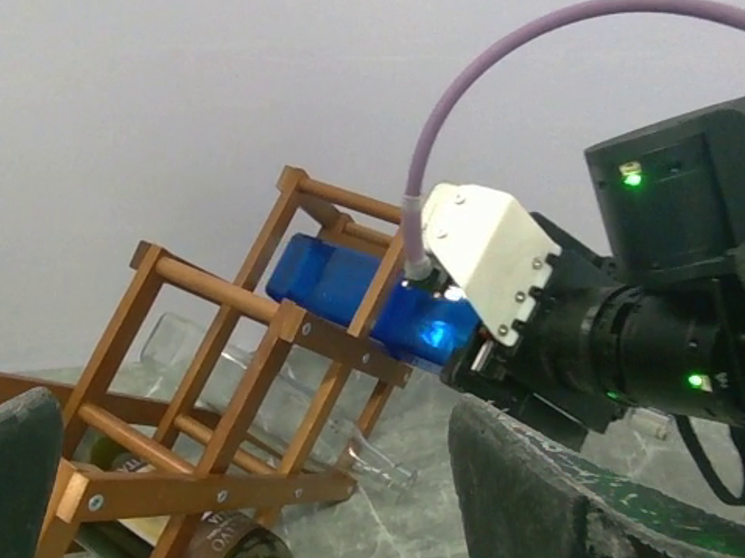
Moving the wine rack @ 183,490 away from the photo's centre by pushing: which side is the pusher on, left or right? right
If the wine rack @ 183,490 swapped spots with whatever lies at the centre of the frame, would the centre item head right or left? left
